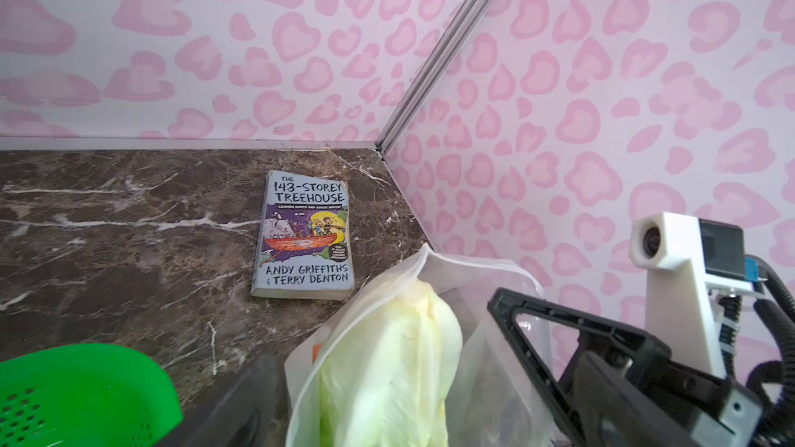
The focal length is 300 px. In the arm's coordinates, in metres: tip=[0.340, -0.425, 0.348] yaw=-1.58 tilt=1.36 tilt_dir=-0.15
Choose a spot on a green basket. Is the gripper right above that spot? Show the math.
Green basket: at (89, 399)
Where the gripper would land: below the image
Gap right in the image ≈ -0.116 m
Gap up in the image ≈ 0.046 m
Image right, in the arm's axes = (cos(yaw), sin(yaw)) = (cos(-1.58), sin(-1.58)) = (-0.009, -1.000)
Image up, in the arm's axes = (-sin(yaw), cos(yaw)) = (1.000, -0.009)
Move = gap right × image right + gap up × image up = -0.116 × (-0.009, -1.000) + 0.046 × (1.000, -0.009) = (0.047, 0.116) m
New position = tip + move = (0.340, -0.425) + (0.047, 0.116) = (0.387, -0.309) m
Distance to move = √(0.047² + 0.116²) = 0.125 m
Lined up (within 0.02 m)? 0.125 ≥ 0.02, so no
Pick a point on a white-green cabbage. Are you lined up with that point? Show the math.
White-green cabbage: at (387, 371)
Where the gripper would land: below the image
Gap right in the image ≈ 0.036 m
Gap up in the image ≈ 0.034 m
Image right, in the arm's axes = (cos(yaw), sin(yaw)) = (cos(-1.58), sin(-1.58)) = (-0.009, -1.000)
Image up, in the arm's axes = (-sin(yaw), cos(yaw)) = (1.000, -0.009)
Move = gap right × image right + gap up × image up = 0.036 × (-0.009, -1.000) + 0.034 × (1.000, -0.009) = (0.034, -0.036) m
New position = tip + move = (0.340, -0.425) + (0.034, -0.036) = (0.374, -0.461) m
Distance to move = √(0.034² + (-0.036)²) = 0.050 m
Lined up (within 0.02 m)? 0.050 ≥ 0.02, so no
